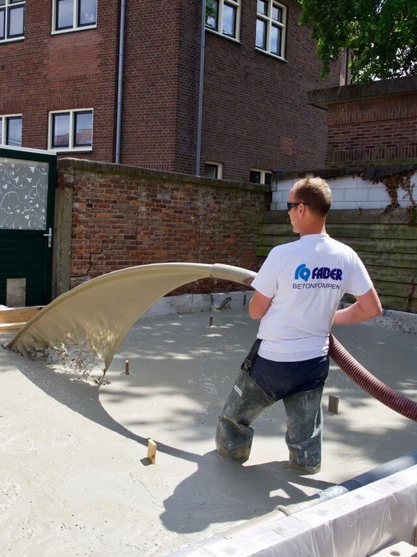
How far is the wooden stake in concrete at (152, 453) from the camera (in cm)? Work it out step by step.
Edge pixels: (152, 439), (151, 464)
Actual size: about 17.1 cm
Apparent size = sqrt((152 - 151)^2 + (464 - 439)^2) = 25 px
Focal length: about 590 px
Depth = focal length * actual size / apparent size = 590 * 17.1 / 25 = 403.6 cm
